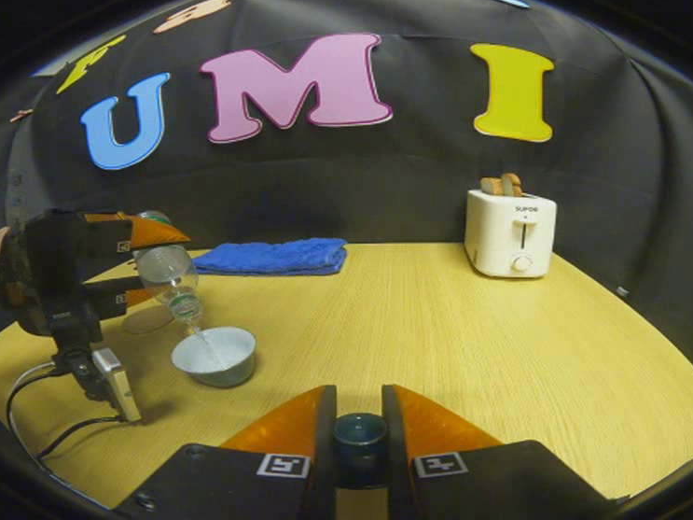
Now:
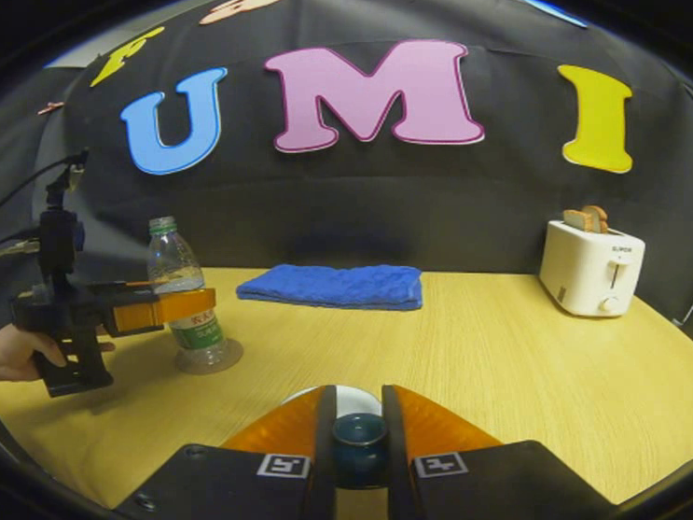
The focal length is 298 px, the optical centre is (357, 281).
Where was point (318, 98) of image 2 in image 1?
[244, 94]
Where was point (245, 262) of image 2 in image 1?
[193, 244]
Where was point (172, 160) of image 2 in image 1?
[124, 156]
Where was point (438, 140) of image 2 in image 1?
[349, 122]
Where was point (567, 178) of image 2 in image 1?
[483, 149]
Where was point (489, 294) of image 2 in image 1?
[406, 260]
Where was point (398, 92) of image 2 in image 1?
[313, 83]
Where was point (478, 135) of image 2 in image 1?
[386, 115]
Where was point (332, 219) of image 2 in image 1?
[262, 200]
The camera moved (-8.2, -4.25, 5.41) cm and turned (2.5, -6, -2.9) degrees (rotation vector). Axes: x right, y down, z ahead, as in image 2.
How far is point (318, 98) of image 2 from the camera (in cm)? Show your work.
In image 1: (244, 94)
Lens distortion: too large to triangulate
Depth by eye ≈ 44.3 cm
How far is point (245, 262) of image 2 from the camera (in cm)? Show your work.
In image 1: (193, 244)
Lens distortion: too large to triangulate
Depth by eye ≈ 67.4 cm
